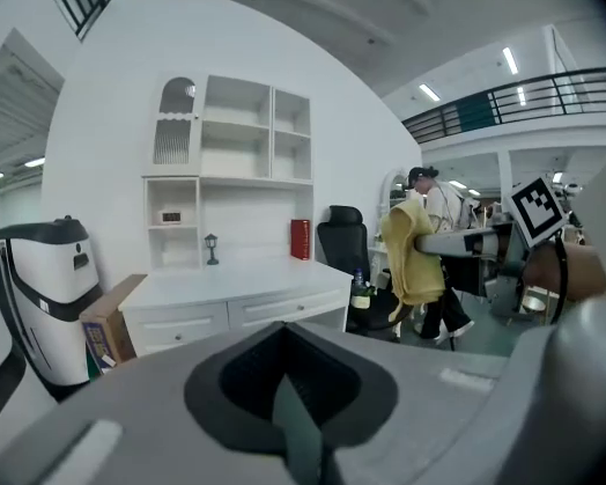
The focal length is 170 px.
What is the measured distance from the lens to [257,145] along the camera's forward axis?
1106 mm

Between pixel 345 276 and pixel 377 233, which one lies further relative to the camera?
pixel 377 233

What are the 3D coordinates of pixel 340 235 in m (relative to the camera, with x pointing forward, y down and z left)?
(1.427, -0.056, -0.309)

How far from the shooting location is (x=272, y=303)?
66.9 centimetres

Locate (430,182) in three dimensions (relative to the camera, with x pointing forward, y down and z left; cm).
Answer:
(114.2, -43.8, -97.0)

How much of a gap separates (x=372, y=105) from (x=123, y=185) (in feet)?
7.874

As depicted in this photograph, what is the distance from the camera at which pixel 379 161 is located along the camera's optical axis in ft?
5.583

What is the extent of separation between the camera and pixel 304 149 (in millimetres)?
1122

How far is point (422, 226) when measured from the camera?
0.218 m

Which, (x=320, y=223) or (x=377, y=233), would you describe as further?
(x=377, y=233)

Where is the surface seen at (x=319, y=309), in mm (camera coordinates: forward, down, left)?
(802, 316, -82)

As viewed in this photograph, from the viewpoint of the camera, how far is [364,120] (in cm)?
154.9

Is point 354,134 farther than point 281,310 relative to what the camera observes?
Yes

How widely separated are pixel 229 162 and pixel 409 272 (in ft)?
3.866

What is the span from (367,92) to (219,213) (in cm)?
203.5

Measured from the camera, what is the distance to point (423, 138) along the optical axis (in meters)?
3.334

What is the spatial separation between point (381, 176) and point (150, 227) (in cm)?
199.8

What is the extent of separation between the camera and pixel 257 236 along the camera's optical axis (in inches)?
48.24

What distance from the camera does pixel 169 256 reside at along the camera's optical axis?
0.935 meters

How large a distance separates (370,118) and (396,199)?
911 millimetres

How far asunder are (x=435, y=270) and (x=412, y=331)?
182.9 centimetres
